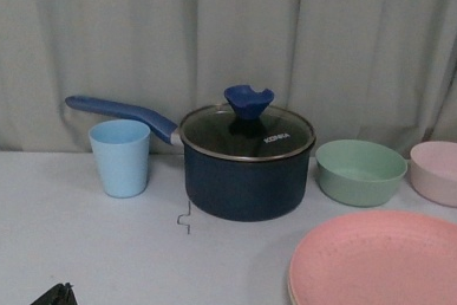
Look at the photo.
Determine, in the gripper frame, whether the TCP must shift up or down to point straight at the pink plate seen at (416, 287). You'd move down.
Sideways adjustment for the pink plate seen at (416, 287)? Maybe 19.1 cm to the right.
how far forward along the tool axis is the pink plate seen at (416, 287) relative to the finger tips The pink plate seen at (416, 287): 27.8 cm.
